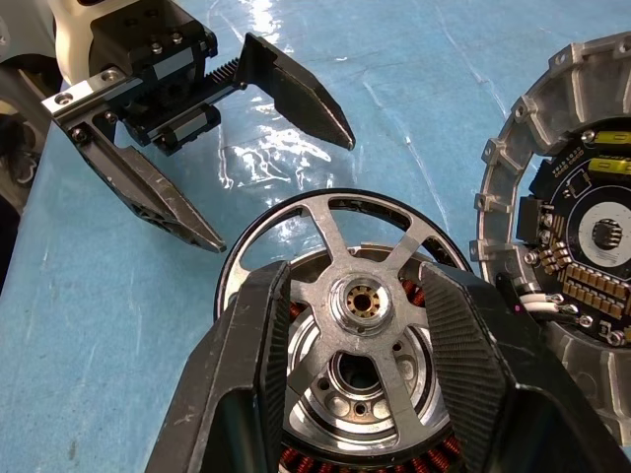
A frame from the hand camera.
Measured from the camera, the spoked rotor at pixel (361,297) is 113 millimetres away.
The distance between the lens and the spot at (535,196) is 116 millimetres.
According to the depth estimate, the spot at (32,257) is 212 millimetres from the camera.
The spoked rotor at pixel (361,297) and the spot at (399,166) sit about 125 millimetres from each other.
